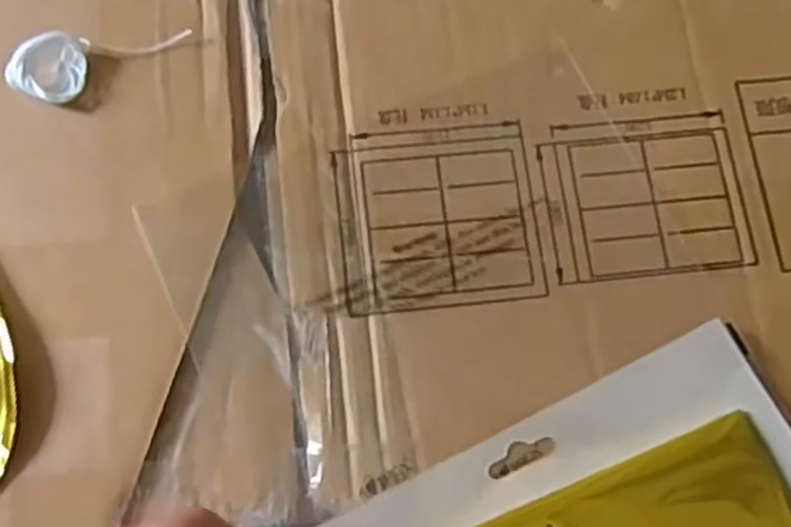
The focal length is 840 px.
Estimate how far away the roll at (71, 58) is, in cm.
35.4
